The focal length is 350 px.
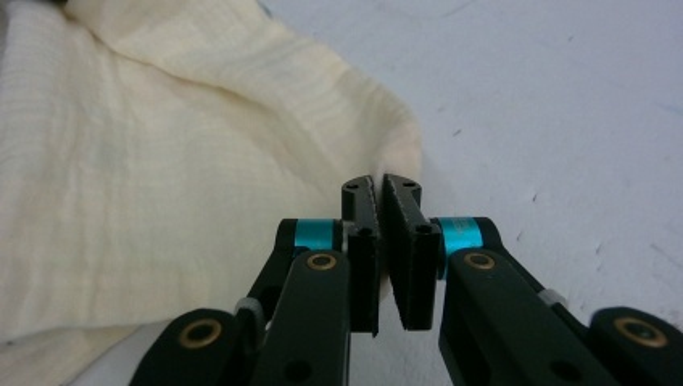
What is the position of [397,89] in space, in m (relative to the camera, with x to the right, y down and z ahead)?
(0.027, -0.051, 0.171)

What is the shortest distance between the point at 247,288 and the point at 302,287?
0.058 metres

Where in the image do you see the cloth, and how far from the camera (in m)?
(202, 127), 0.164 m

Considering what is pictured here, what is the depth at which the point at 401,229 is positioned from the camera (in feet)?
0.279

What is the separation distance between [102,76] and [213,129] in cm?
7.3

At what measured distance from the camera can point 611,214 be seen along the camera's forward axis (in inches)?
5.33

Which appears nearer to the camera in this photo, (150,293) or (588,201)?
(150,293)

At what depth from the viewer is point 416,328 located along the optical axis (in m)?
0.082

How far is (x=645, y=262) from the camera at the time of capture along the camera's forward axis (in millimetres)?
126

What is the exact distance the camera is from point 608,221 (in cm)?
13.4

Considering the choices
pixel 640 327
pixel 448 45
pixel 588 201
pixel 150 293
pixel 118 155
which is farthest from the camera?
pixel 448 45

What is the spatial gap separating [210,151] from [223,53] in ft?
0.181

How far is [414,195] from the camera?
98 mm

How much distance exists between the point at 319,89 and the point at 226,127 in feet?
0.156

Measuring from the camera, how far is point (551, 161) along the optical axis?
5.82 inches

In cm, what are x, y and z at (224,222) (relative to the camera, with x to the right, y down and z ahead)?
(-4.4, 1.2, 13.4)

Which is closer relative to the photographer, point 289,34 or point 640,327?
point 640,327

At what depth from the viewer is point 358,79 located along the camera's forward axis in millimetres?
166
